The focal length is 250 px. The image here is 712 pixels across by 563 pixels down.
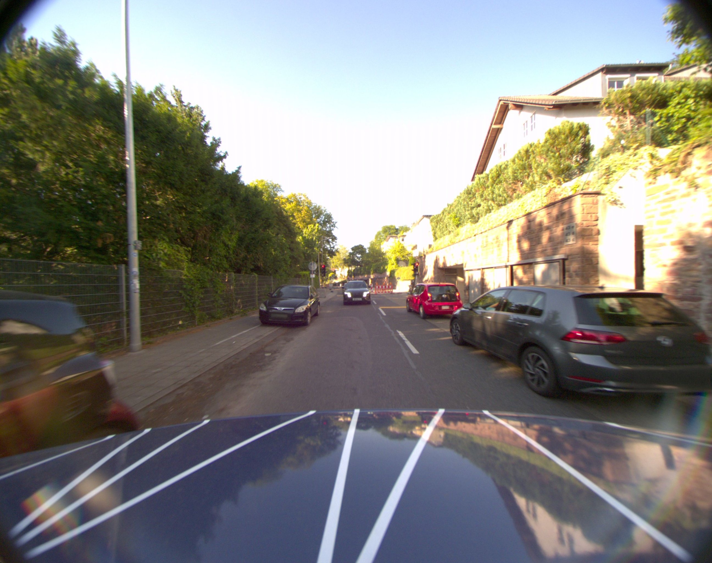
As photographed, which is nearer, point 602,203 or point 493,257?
point 602,203

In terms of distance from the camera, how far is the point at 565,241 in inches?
298

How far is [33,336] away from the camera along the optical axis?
1552mm

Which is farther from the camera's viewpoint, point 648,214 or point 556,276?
point 556,276

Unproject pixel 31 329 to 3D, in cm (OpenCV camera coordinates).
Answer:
(-207, 29, 159)

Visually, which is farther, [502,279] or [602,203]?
[502,279]

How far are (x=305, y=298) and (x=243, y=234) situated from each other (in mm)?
4213

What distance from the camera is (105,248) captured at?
5451 mm

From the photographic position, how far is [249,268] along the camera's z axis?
12255 mm

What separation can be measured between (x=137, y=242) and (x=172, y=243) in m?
0.92

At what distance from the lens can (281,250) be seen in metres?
19.0

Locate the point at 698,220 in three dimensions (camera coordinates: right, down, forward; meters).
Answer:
(6.17, -1.16, 4.53)

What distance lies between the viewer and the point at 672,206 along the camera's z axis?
16.2ft

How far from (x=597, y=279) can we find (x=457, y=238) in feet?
37.0

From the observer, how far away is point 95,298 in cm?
581

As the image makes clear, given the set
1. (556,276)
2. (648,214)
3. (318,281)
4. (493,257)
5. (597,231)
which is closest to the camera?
(648,214)

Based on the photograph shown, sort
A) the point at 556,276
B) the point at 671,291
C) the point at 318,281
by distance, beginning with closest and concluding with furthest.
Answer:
1. the point at 671,291
2. the point at 556,276
3. the point at 318,281

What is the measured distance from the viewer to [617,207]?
23.1ft

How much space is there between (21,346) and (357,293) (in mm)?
15701

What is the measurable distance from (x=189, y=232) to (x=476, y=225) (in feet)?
50.8

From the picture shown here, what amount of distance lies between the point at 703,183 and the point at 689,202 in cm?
41

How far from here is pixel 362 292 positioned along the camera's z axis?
17.1m

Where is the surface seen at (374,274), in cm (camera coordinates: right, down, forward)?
(443, -249, 6584)
